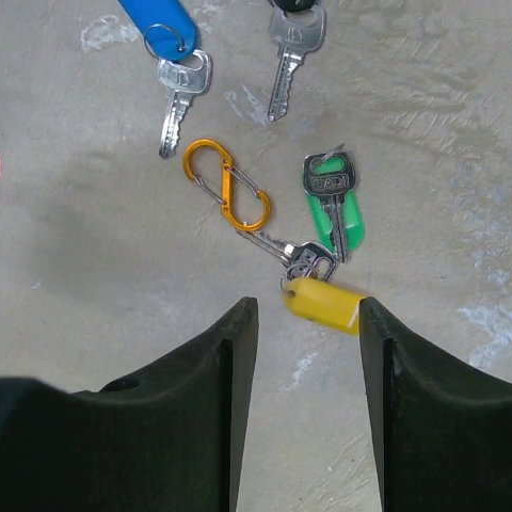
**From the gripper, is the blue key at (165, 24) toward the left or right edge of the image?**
left

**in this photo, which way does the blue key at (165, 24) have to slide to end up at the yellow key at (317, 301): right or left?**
right

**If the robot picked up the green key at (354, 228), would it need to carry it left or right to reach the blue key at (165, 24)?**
left

